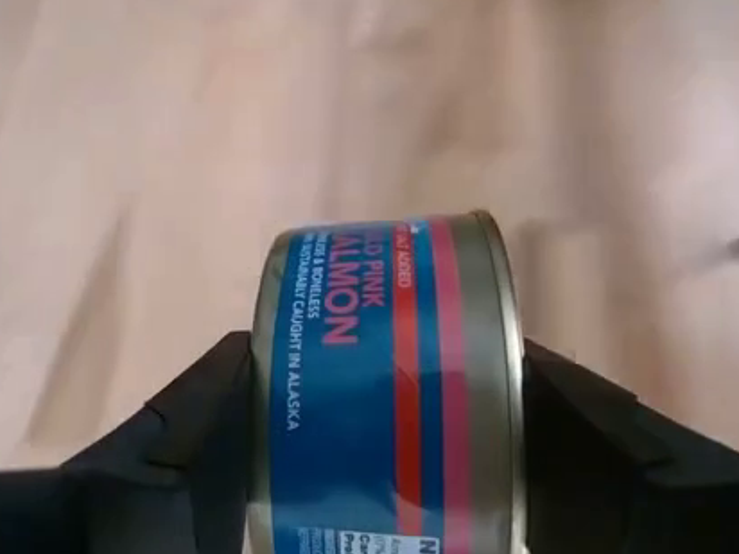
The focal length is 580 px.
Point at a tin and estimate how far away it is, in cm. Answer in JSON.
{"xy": [386, 488], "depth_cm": 8.8}
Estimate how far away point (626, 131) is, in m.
0.335
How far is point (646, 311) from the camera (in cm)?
29.5
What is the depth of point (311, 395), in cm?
9.0
